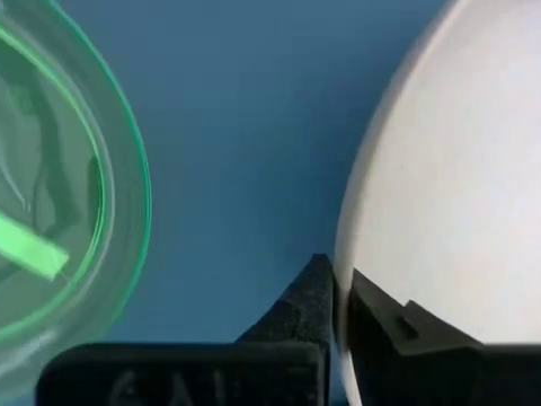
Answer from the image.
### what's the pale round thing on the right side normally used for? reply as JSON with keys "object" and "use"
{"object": "plate", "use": "serving or holding food"}

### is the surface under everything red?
No, it's blue.

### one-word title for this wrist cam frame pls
Tableware

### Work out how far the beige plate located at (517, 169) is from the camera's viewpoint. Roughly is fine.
roughly 132 millimeters

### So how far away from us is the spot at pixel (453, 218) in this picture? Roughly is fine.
roughly 128 millimeters

